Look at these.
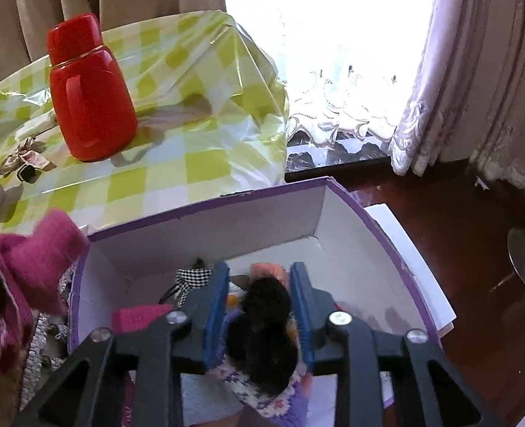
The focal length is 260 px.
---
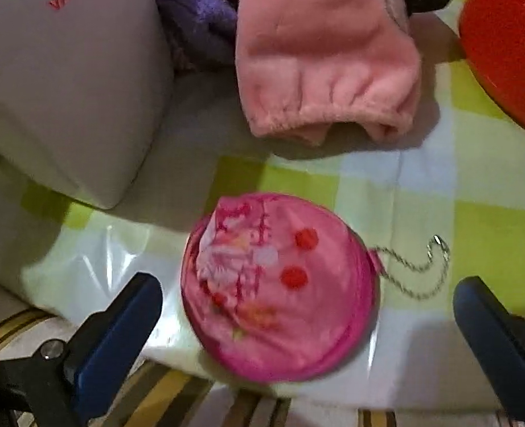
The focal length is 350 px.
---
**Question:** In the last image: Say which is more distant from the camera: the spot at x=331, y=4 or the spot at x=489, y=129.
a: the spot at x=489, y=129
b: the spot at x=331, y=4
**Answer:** a

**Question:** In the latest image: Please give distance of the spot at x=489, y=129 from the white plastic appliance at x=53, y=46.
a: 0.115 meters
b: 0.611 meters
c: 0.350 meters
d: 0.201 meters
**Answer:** d

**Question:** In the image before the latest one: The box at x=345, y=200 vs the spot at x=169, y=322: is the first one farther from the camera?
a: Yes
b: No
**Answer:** a

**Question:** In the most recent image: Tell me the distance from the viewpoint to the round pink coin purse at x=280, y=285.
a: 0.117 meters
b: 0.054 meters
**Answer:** a

